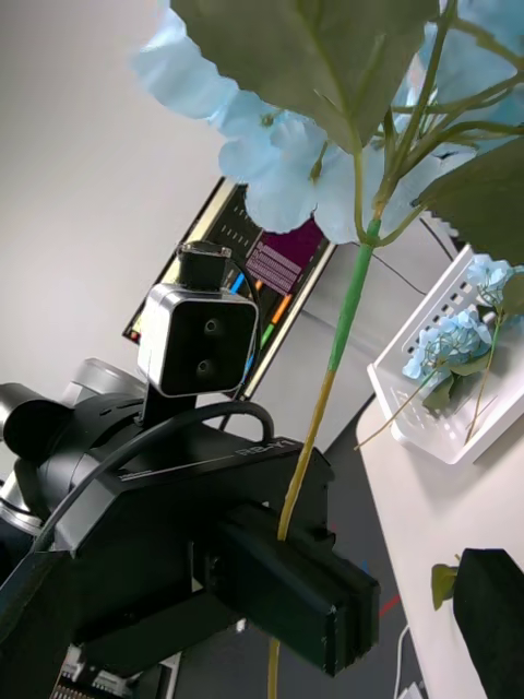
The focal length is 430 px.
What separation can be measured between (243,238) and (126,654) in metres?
2.04

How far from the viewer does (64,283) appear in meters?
2.33

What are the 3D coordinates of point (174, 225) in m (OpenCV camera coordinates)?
(-0.432, -0.658, 2.246)

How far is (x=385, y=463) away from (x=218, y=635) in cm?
274.4

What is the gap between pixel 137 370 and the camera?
2494 millimetres

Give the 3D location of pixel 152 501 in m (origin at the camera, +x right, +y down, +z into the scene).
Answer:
(-0.036, 0.052, 0.146)

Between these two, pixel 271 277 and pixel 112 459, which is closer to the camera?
pixel 112 459

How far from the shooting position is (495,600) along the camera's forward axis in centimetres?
8.1

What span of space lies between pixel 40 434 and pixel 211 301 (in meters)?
0.16

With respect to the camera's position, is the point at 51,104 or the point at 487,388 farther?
the point at 51,104

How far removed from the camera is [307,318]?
7.927 feet

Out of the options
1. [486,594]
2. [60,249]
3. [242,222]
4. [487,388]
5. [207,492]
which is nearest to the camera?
[486,594]

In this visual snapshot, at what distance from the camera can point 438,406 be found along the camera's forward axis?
2.459 feet

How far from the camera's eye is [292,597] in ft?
0.42

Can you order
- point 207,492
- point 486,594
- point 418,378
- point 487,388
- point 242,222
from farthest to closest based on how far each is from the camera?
point 242,222 > point 418,378 > point 487,388 > point 207,492 > point 486,594

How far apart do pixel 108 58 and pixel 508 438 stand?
2.33 meters

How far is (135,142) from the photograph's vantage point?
6.992 feet

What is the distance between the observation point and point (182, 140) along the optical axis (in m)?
2.12

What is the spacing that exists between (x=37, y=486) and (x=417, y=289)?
7.566ft

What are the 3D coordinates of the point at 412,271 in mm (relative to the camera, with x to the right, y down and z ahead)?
(820, -420, 2258)

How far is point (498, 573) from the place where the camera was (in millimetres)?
84

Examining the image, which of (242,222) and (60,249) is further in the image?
(60,249)
